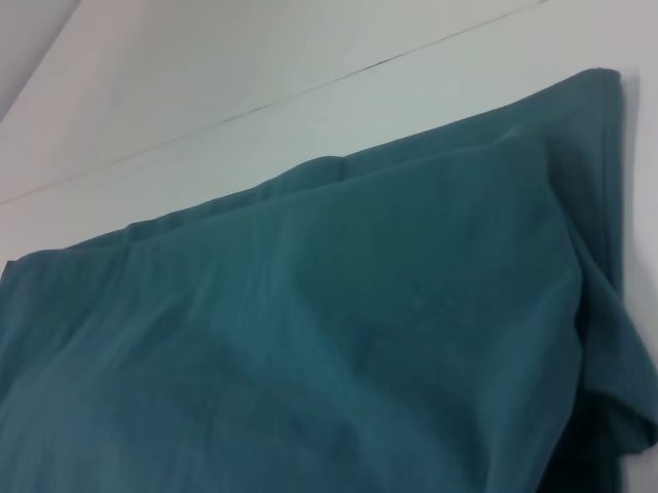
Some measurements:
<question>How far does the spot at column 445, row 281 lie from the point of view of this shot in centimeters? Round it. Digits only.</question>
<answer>28</answer>
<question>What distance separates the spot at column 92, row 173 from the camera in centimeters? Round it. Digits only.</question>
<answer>61</answer>
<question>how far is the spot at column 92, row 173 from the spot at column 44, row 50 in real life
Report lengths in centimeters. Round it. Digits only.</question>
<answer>54</answer>
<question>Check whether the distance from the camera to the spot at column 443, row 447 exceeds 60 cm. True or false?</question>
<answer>false</answer>
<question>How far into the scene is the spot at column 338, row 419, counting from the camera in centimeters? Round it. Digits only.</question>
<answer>27</answer>
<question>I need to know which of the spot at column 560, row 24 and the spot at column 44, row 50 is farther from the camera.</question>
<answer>spot at column 44, row 50</answer>
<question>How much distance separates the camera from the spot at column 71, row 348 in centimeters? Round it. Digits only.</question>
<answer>44</answer>
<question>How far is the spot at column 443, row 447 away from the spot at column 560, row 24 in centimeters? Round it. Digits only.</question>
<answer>24</answer>
